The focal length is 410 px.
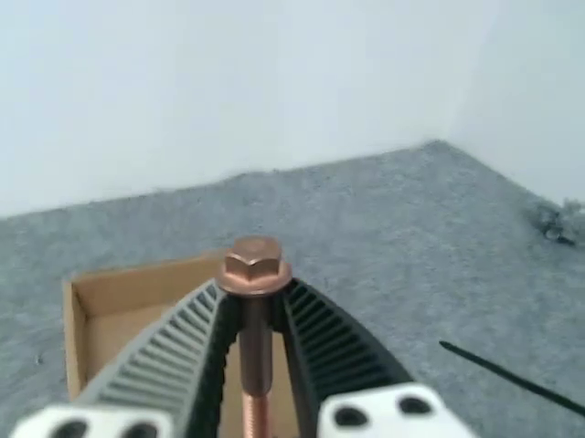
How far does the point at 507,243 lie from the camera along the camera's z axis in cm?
41.2

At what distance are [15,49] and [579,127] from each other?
588 millimetres

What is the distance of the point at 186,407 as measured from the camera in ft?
0.247

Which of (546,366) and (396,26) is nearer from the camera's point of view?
(546,366)

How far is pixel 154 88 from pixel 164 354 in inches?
14.04

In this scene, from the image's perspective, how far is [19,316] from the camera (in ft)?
0.933

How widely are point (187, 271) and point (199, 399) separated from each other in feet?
0.817

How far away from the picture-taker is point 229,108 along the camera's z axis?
1.455 ft

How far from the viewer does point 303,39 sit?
0.441 metres

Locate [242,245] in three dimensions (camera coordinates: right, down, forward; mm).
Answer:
(-14, 6, 112)

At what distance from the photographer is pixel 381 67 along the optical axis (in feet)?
1.699

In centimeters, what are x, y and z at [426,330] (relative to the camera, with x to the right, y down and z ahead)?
(10.2, 8.3, 31.5)

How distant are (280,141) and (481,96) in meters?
0.321

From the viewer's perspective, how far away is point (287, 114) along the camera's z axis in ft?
1.599

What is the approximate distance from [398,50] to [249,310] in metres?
0.491

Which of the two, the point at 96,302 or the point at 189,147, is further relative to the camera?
the point at 189,147

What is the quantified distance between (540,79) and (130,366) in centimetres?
60.2

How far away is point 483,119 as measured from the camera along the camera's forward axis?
0.612 meters

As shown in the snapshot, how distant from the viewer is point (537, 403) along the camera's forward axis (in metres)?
0.282

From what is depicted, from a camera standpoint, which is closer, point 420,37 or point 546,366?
point 546,366

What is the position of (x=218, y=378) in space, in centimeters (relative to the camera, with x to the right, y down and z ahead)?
(-1.7, 3.5, 9.3)
